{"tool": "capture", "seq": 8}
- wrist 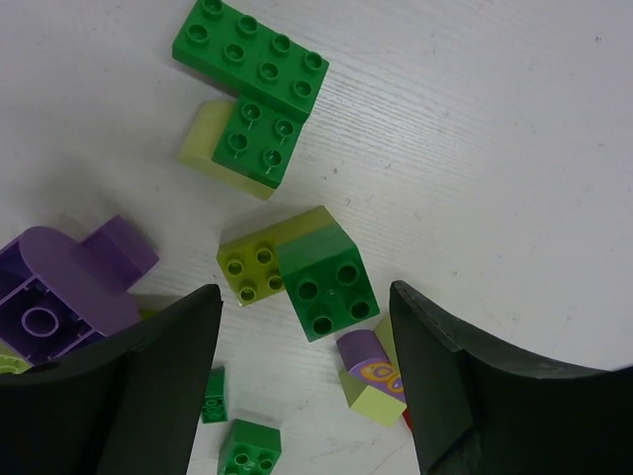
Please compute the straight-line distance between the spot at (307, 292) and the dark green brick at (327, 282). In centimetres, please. 0.8cm
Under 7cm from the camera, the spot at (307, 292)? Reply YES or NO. NO
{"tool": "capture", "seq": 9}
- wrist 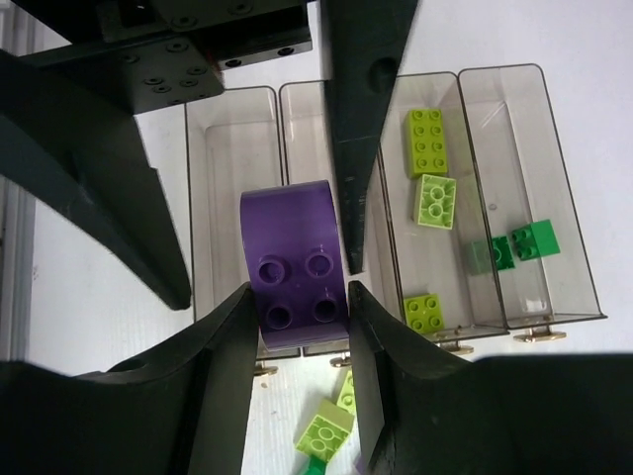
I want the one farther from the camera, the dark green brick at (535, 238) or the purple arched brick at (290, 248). The dark green brick
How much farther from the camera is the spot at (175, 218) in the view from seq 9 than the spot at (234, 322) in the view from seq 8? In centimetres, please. 13.5cm
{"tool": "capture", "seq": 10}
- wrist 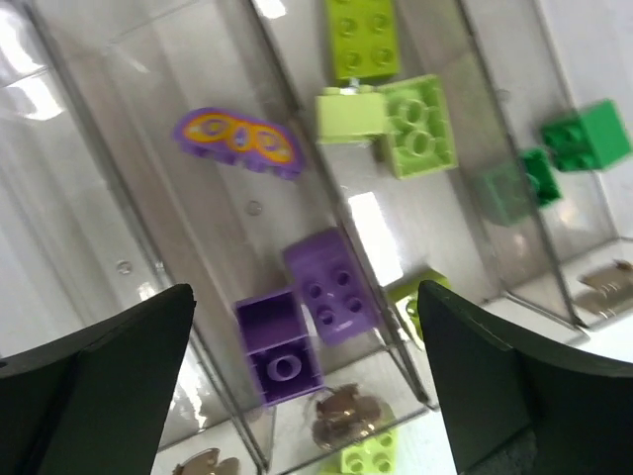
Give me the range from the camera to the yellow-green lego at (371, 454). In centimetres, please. 22.3cm
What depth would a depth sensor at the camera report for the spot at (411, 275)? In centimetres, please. 23.0cm
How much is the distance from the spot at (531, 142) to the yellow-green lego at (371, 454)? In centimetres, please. 20.3cm
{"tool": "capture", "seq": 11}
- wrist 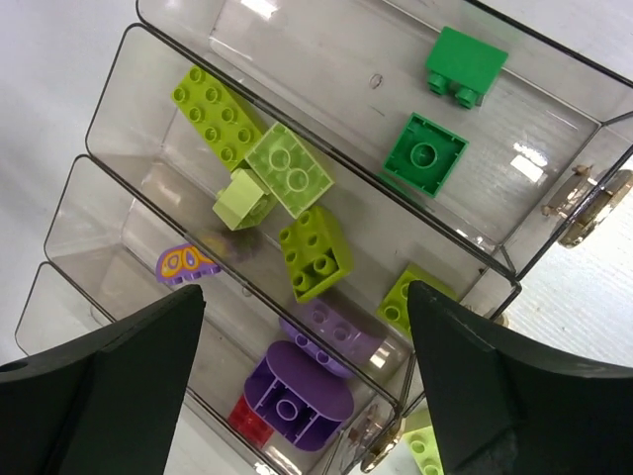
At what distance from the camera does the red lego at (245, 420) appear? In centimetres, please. 25.7cm
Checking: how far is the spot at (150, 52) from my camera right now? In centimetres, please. 21.8cm
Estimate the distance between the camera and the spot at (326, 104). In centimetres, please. 23.0cm
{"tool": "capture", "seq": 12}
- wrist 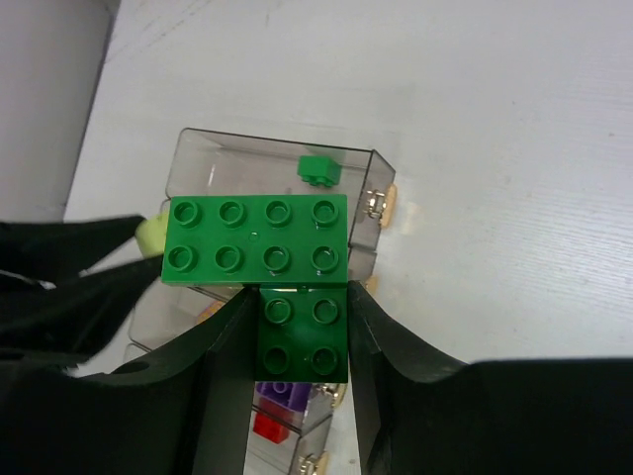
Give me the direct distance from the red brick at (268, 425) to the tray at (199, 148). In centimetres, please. 30.1cm
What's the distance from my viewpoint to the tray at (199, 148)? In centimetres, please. 44.0cm
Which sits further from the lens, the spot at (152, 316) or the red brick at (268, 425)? The spot at (152, 316)
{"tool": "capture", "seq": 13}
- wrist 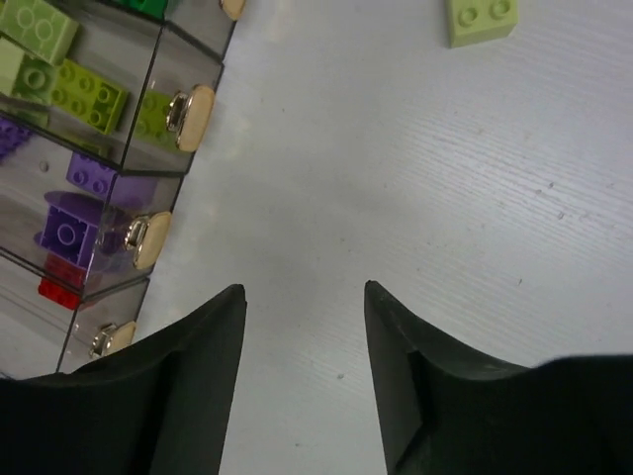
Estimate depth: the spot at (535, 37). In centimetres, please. 21.5cm
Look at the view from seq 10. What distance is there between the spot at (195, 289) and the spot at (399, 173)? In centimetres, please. 12.9cm
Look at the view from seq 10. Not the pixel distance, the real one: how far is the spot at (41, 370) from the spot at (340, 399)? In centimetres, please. 15.8cm
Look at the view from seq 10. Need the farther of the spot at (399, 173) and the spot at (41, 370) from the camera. The spot at (399, 173)
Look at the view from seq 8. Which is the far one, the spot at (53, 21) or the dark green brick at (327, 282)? The spot at (53, 21)
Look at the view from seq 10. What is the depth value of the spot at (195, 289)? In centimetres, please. 22.2cm
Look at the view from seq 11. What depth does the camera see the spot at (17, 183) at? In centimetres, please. 33.2cm
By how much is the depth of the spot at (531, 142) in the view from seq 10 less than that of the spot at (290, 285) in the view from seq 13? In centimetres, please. 3.9cm
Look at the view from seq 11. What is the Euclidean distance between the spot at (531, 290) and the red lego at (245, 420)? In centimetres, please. 19.3cm
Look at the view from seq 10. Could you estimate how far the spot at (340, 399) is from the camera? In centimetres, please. 20.5cm
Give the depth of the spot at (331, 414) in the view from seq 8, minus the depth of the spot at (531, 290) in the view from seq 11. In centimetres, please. 5.8cm
